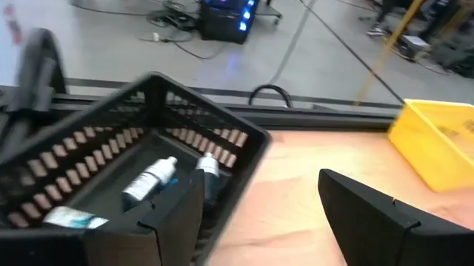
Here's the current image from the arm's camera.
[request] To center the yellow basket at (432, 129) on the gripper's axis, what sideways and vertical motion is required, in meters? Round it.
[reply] 0.21 m right; 0.03 m down.
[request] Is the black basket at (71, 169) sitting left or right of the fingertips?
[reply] Left.
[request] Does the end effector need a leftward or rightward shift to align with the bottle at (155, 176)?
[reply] Left.
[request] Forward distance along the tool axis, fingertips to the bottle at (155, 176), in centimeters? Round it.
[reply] ~6 cm.
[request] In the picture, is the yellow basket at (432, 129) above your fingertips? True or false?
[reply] True.
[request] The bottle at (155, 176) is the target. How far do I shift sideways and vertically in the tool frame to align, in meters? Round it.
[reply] 0.07 m left; 0.03 m down.
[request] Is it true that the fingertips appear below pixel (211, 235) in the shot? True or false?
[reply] False.
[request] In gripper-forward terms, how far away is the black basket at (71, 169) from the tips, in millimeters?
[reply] ~38 mm.
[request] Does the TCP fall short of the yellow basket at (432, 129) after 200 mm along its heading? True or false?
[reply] False.
